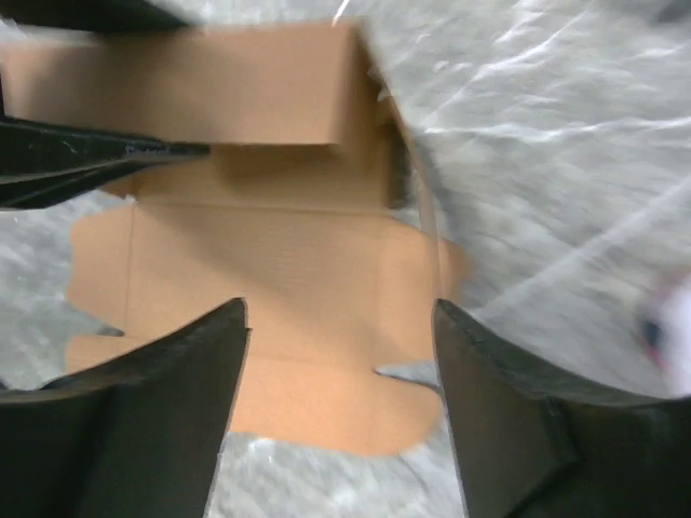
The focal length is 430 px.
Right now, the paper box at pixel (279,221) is 12.5 cm from the gripper tips.
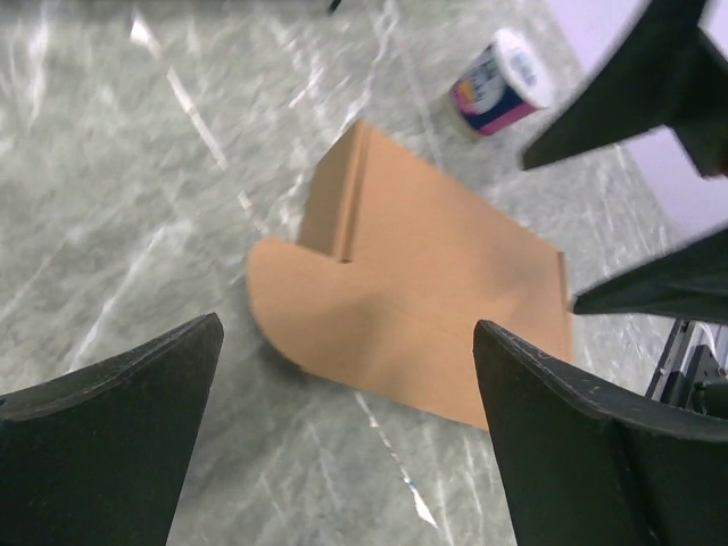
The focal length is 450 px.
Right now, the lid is 30.5 cm from the gripper tips.
